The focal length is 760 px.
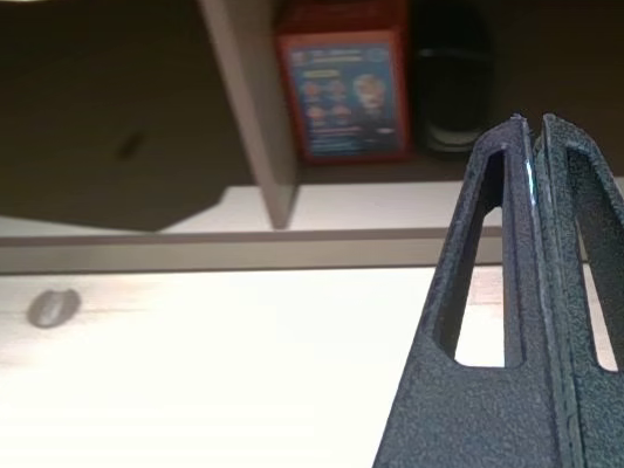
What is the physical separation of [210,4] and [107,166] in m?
0.40

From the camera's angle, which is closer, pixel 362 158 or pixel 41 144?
pixel 362 158

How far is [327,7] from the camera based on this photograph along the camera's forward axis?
0.86m

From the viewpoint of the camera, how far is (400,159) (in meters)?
0.94

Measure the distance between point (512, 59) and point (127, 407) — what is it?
2.142ft

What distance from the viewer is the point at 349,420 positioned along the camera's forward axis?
82.0 cm

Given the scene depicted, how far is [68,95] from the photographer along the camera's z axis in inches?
44.79

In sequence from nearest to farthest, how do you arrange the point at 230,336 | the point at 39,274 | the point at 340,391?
the point at 340,391 < the point at 230,336 < the point at 39,274

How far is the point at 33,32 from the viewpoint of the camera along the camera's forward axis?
1258 millimetres

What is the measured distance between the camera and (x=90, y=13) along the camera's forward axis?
1272mm

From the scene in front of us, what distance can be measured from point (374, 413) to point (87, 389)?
12.49 inches

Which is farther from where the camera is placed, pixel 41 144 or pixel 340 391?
pixel 41 144

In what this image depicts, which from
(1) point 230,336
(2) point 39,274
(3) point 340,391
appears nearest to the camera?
(3) point 340,391

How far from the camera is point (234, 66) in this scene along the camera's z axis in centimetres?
73.4

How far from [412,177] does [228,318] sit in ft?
0.89

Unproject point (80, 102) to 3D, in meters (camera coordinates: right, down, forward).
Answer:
(-0.310, -0.184, 1.121)

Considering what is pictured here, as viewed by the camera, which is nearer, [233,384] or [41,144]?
[233,384]

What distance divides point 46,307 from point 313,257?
323mm

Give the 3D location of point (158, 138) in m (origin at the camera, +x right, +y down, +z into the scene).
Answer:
(-0.192, -0.127, 1.045)

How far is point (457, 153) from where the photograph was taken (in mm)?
911

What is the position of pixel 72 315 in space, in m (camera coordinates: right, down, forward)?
(-0.274, 0.092, 0.982)

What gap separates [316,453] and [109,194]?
0.41m

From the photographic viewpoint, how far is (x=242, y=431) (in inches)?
32.99
